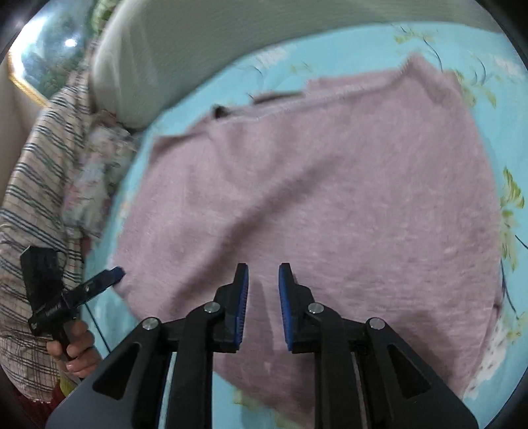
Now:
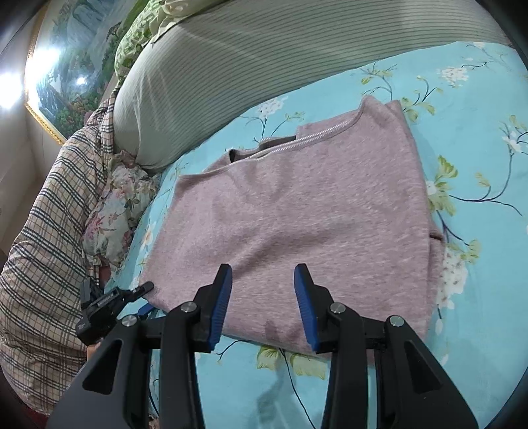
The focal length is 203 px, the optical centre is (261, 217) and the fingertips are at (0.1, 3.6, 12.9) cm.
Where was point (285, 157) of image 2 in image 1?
[288, 121]
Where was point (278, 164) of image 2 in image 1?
[277, 130]
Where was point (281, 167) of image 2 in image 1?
[281, 134]
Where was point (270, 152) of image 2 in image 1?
[268, 113]
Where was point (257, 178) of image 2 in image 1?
[246, 147]
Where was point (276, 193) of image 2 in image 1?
[268, 170]
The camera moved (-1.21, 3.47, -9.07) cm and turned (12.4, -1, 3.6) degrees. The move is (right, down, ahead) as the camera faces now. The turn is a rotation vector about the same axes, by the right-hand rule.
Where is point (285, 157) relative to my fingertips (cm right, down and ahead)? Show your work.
Same point in image 1: (288, 121)
Lens distortion: too large to triangulate
Estimated depth ≈ 27.9 cm
Right of the camera ≈ 3.4 cm
Down from the camera ≈ -8.5 cm
From the fingertips = (right, down, depth) - fingertips = (3.4, -8.5, 27.9) - (0.1, 3.6, 12.9) = (3.3, -12.1, 15.0) cm
Between the fingers? no
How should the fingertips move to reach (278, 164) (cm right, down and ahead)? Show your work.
Same point in image 1: (277, 130)
Lens distortion: too large to triangulate
Estimated depth ≈ 27.8 cm
Right of the camera ≈ 2.4 cm
Down from the camera ≈ -7.5 cm
From the fingertips = (right, down, depth) - fingertips = (2.4, -7.5, 27.8) - (0.1, 3.6, 12.9) = (2.3, -11.1, 14.9) cm
Between the fingers? no
